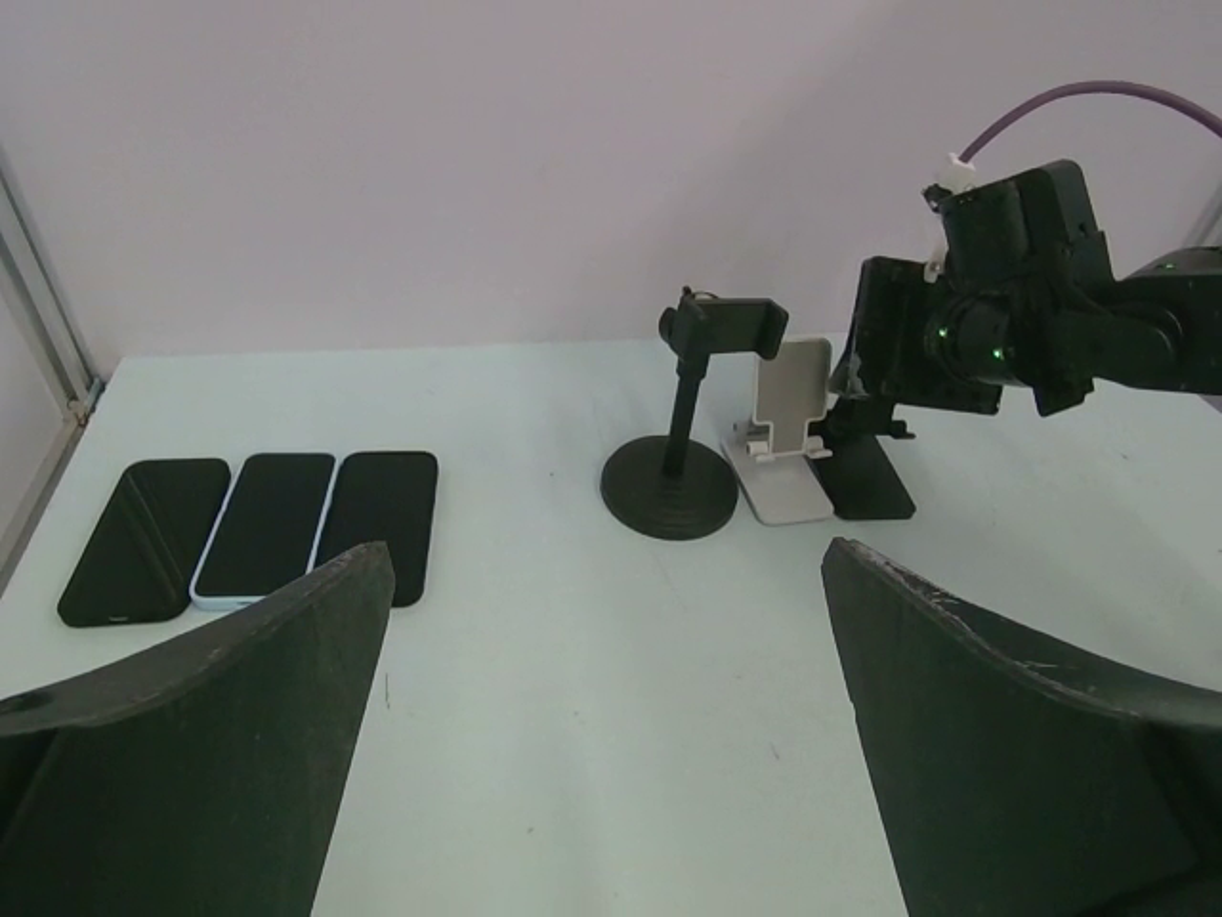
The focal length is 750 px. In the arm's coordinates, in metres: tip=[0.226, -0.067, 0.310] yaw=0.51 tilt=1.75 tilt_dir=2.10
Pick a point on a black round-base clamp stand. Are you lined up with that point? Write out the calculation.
Black round-base clamp stand: pixel (671, 493)
Spot straight below the gripper: below the image
Error right in the image ≈ 0.067 m
Error up in the image ≈ 0.331 m
Image right, in the arm's axes = (cos(yaw), sin(yaw)) = (cos(0.51), sin(0.51)) = (0.873, 0.488)
Image up, in the arm's axes = (-sin(yaw), cos(yaw)) = (-0.488, 0.873)
Move = error right × image right + error up × image up = 0.067 × (0.873, 0.488) + 0.331 × (-0.488, 0.873) = (-0.103, 0.322) m
Target = tip + move = (0.226, -0.067) + (-0.103, 0.322) = (0.123, 0.255) m
Length of the move = √((-0.103)² + 0.322²) = 0.338 m
Lined up (within 0.02 m)? 0.338 ≥ 0.02, so no
